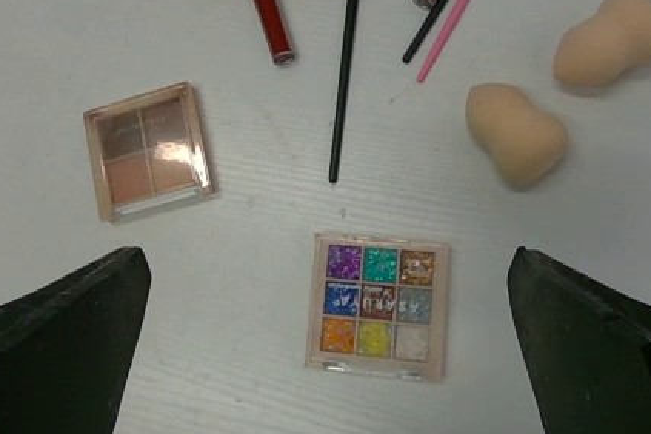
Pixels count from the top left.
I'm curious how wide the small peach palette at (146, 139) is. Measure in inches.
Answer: 2.7
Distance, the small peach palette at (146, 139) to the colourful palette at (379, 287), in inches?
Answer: 6.2
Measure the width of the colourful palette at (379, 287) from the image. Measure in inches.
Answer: 2.7
